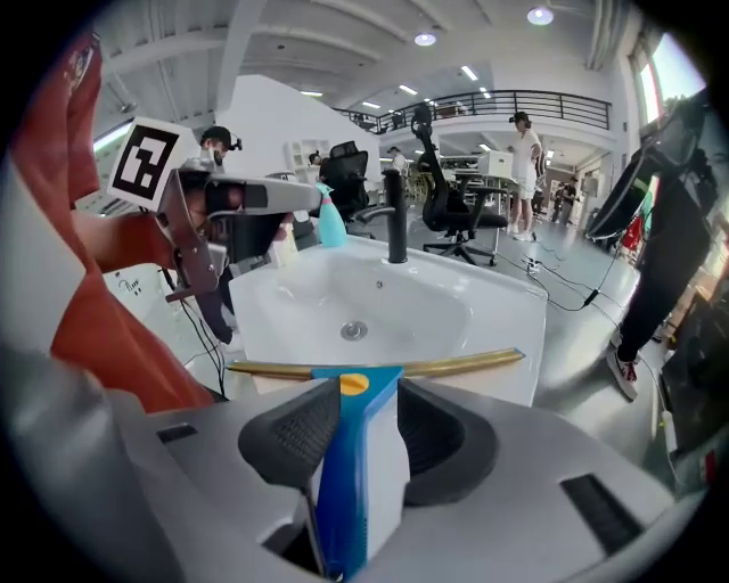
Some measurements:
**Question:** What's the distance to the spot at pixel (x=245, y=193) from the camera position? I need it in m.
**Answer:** 0.107 meters

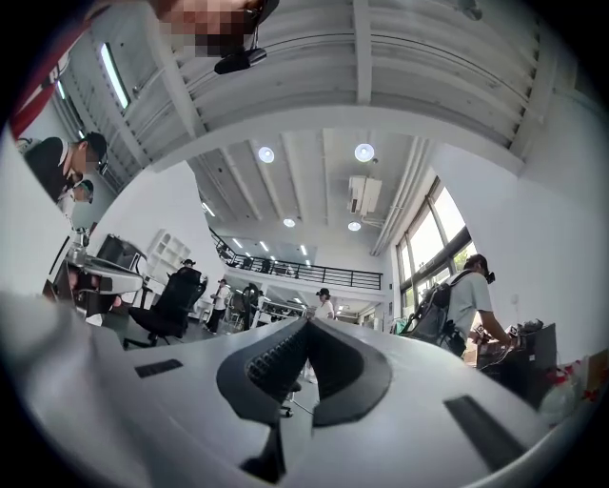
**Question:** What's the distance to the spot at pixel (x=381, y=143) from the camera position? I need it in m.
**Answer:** 3.765 meters

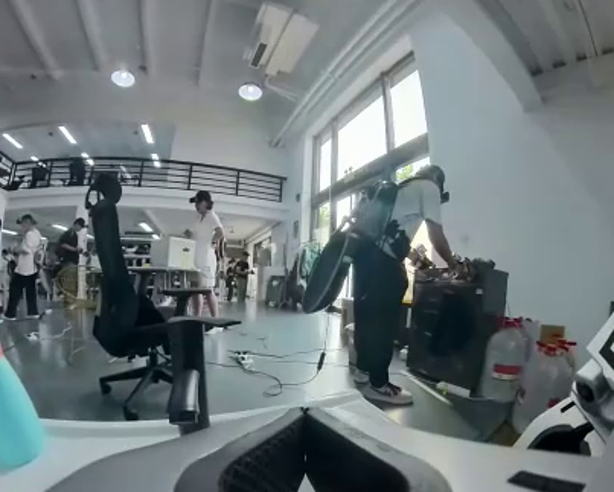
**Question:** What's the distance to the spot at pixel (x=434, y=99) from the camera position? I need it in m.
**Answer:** 2.675 meters

